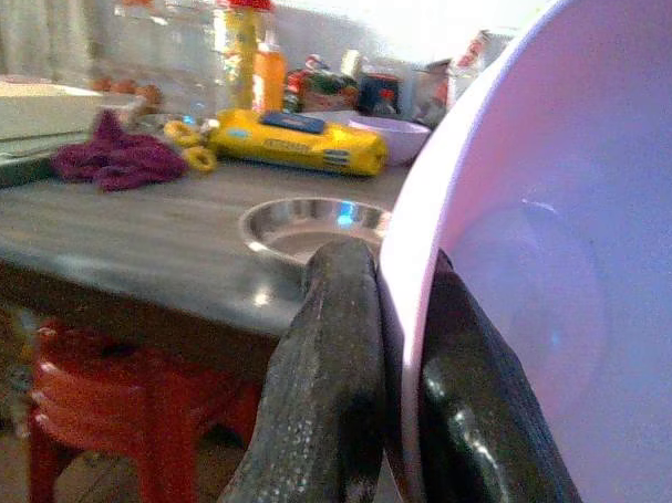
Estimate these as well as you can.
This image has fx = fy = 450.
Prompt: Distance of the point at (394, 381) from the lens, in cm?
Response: around 6cm

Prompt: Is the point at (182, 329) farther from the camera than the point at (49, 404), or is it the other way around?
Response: the point at (49, 404)

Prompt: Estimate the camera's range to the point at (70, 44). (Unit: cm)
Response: around 97cm

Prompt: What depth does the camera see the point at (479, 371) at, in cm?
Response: around 6cm

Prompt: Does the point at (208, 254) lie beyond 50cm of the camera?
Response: nope

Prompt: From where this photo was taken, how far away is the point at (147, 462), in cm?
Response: around 60cm

